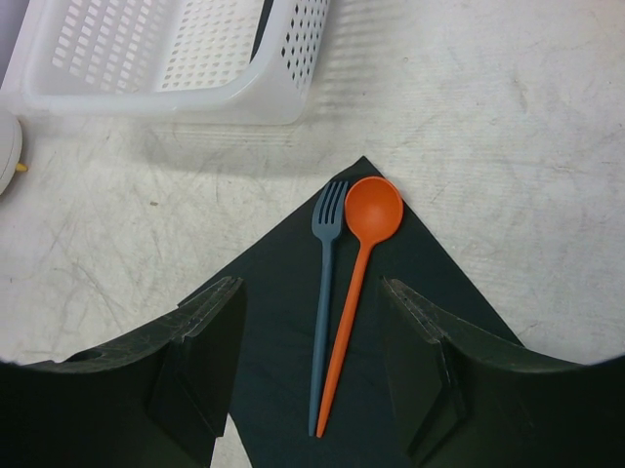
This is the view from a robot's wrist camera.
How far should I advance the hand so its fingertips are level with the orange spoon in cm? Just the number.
10.2
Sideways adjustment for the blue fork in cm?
1.6 to the right
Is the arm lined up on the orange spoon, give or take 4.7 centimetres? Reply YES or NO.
NO.
